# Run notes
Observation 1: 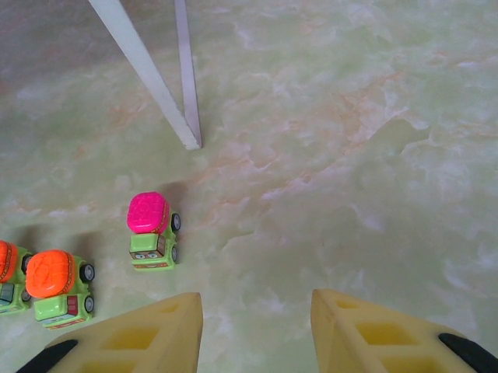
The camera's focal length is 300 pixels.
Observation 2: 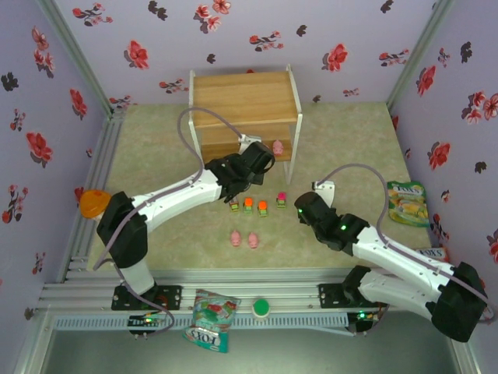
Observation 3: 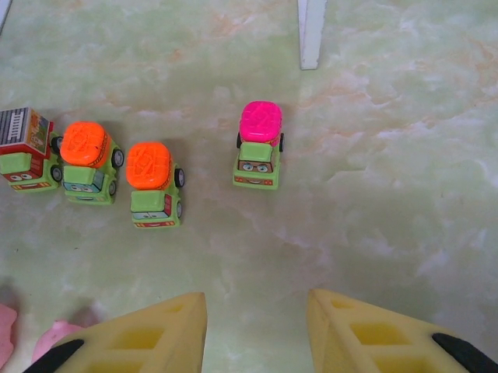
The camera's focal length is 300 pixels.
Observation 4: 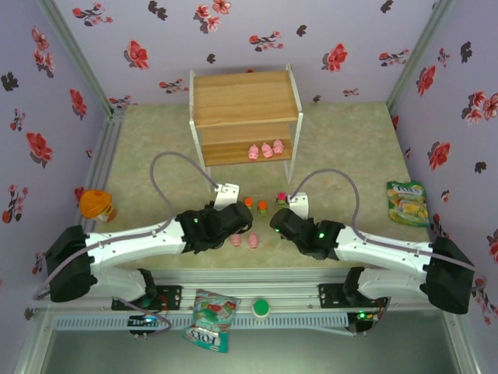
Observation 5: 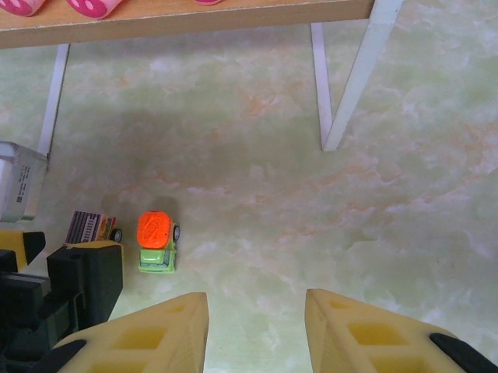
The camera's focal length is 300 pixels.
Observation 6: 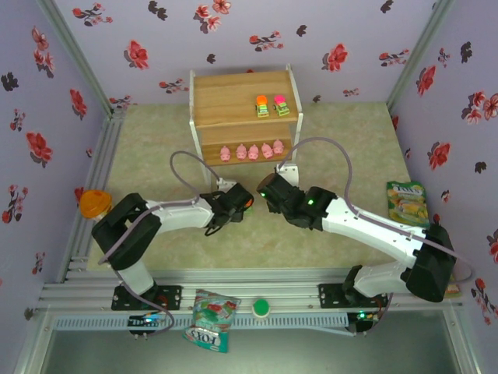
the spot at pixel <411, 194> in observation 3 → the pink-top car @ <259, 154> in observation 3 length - 0.104 meters
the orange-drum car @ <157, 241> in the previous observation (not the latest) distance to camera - 0.235 meters
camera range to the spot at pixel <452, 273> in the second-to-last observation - 0.244 meters
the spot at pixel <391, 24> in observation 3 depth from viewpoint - 0.242 meters
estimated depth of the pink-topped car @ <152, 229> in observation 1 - 0.201 meters
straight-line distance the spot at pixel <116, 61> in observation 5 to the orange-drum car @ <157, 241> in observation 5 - 0.218 meters
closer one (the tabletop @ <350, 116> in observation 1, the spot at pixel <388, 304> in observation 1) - the spot at pixel <388, 304> in observation 1
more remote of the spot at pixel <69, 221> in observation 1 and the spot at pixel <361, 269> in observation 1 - the spot at pixel <69, 221> in observation 1
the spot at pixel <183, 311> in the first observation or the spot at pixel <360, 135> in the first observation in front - the spot at pixel <183, 311> in the first observation
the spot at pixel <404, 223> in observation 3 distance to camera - 0.189 meters
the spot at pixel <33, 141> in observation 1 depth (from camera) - 0.283 meters
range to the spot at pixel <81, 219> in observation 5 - 0.241 meters
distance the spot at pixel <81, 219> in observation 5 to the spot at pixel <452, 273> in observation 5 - 0.302 meters
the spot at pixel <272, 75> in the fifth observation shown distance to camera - 0.311 meters
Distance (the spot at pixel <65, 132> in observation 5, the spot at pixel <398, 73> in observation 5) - 0.344 meters
